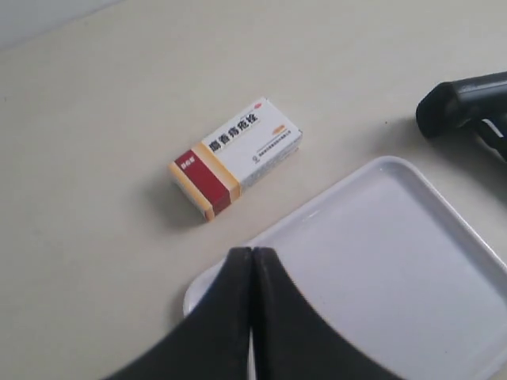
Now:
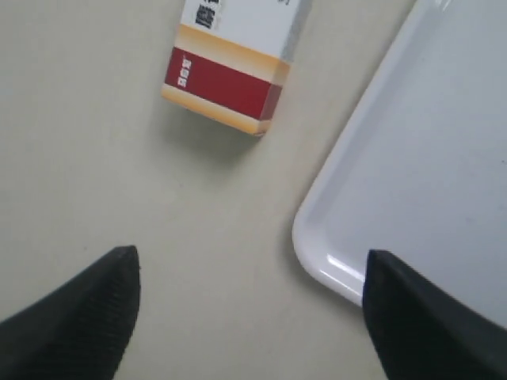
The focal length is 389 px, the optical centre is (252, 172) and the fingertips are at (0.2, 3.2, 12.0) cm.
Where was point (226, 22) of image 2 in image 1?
[223, 154]
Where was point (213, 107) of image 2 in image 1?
[192, 185]
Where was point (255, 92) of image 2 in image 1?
[218, 190]
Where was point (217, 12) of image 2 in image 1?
[221, 147]
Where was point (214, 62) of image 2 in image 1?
[205, 166]
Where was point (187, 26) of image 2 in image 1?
[203, 144]
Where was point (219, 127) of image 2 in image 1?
[182, 205]
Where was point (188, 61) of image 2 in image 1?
[193, 159]
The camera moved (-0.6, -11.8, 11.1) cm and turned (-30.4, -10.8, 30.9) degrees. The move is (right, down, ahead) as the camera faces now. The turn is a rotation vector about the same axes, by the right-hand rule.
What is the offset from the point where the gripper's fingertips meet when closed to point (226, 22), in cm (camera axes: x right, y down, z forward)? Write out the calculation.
In image 1: (223, 154)
Lens distortion: small
With the camera's turn undone = (223, 154) rotated by (30.4, 10.8, -30.9) degrees = (227, -69)
Shift in y = -69 - 22 = -91 px
Pixels from centre = -69 - 172 = -241 px
Depth = (focal length * move down - pixels from centre * move ahead) / shift = (389 * (-11.8) - (-241) * 11.1) / (-91) = (-4590.2 - (-2675.1)) / (-91) = -1915.1 / (-91) = 21.0 cm
Right of the camera = (x - centre x) * depth / focal length = (226 - 252) * 21.0 / 389 = -1.4 cm
Down from the camera = (y - centre y) * depth / focal length = (22 - 172) * 21.0 / 389 = -8.1 cm
Offset = (right, down, depth) - fingertips = (-1.4, -8.1, 21.0) - (0.2, 3.2, 12.0) = (-1.6, -11.3, 9.0) cm
Is that point where the fingertips would close? no
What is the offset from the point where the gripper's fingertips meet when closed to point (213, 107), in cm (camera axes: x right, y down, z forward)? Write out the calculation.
In image 1: (192, 185)
Lens distortion: small
With the camera's turn undone = (192, 185) rotated by (30.4, 10.8, -30.9) degrees = (218, -14)
Shift in y = -14 - 107 = -121 px
Pixels from centre = -14 - 172 = -186 px
Depth = (focal length * move down - pixels from centre * move ahead) / shift = (389 * (-11.8) - (-186) * 11.1) / (-121) = (-4590.2 - (-2064.6)) / (-121) = -2525.6 / (-121) = 20.9 cm
Right of the camera = (x - centre x) * depth / focal length = (213 - 252) * 20.9 / 389 = -2.1 cm
Down from the camera = (y - centre y) * depth / focal length = (107 - 172) * 20.9 / 389 = -3.5 cm
Offset = (right, down, depth) - fingertips = (-2.1, -3.5, 20.9) - (0.2, 3.2, 12.0) = (-2.3, -6.7, 8.9) cm
Is that point where the fingertips would close? no
